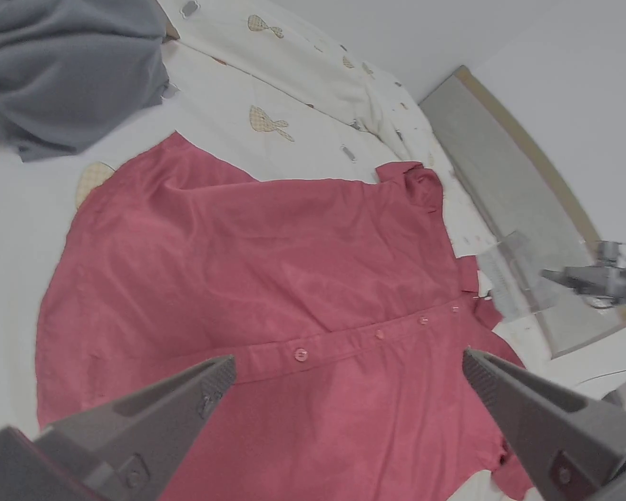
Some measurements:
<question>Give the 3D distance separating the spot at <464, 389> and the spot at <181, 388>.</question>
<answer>approximately 38.4 centimetres</answer>
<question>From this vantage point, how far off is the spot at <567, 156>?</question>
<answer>approximately 72.5 centimetres</answer>
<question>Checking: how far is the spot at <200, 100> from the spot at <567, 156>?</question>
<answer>approximately 141.8 centimetres</answer>
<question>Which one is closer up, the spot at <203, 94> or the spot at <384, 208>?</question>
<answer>the spot at <203, 94></answer>
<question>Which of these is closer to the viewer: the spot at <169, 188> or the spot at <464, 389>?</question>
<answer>the spot at <169, 188></answer>
